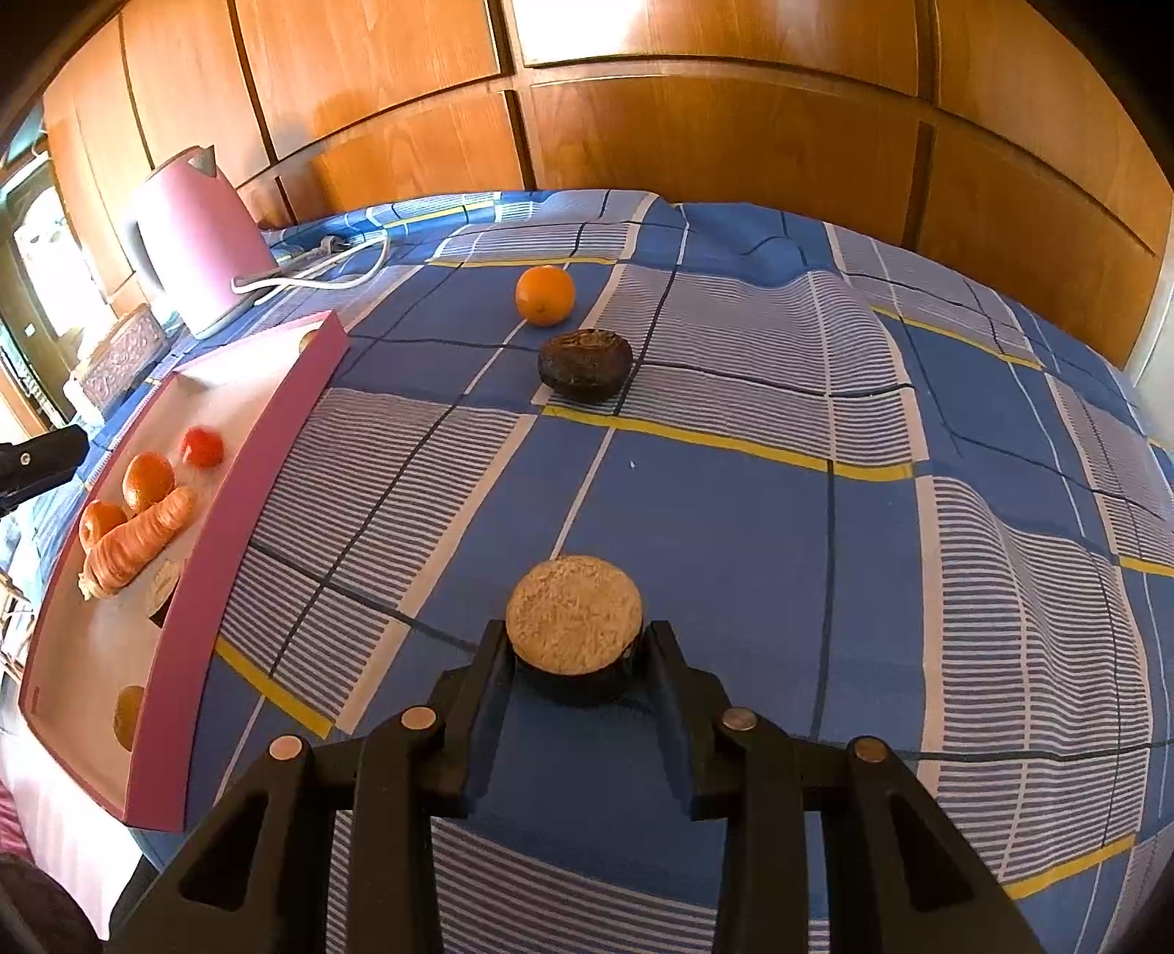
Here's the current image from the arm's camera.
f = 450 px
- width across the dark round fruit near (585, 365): 4.2 cm
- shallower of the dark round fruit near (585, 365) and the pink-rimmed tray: The dark round fruit
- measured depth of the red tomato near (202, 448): 19.3 cm
